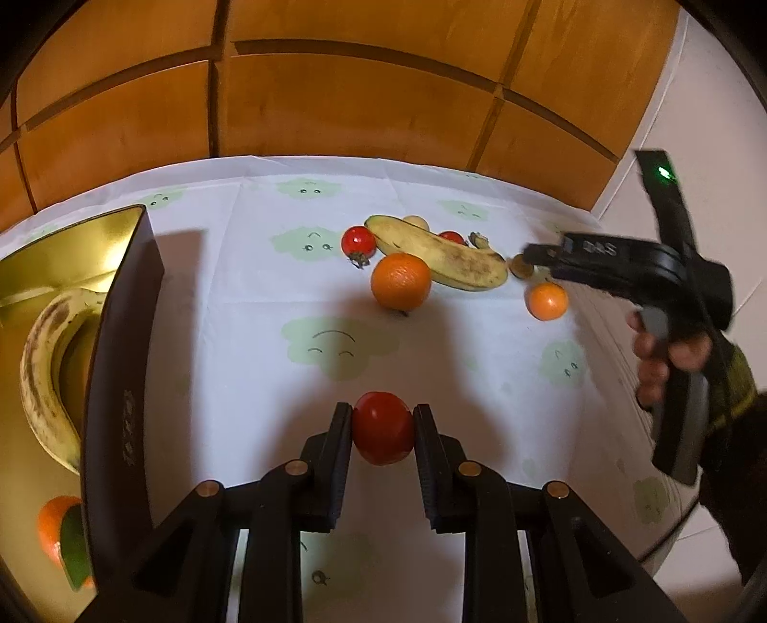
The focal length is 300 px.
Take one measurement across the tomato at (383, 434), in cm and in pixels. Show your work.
Actual span ≈ 3.1 cm
Edges: (383, 391), (383, 466)
Span in pixels = 466 - 391 = 75 px
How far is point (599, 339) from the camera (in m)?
0.24
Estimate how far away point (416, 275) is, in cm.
18.1
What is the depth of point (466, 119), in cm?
33.7
